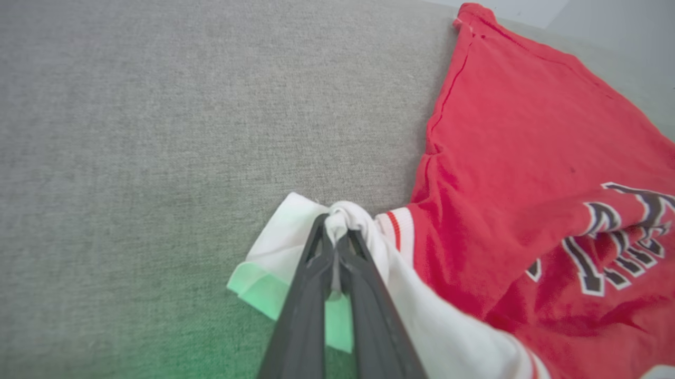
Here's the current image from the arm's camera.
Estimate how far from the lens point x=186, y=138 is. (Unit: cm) 14.4
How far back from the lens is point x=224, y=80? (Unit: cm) 16.6
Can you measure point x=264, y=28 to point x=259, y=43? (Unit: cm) 1.6
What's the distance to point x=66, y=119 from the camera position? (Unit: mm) 132
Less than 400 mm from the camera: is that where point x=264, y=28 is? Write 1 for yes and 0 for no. 1
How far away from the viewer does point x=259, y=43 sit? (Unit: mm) 185
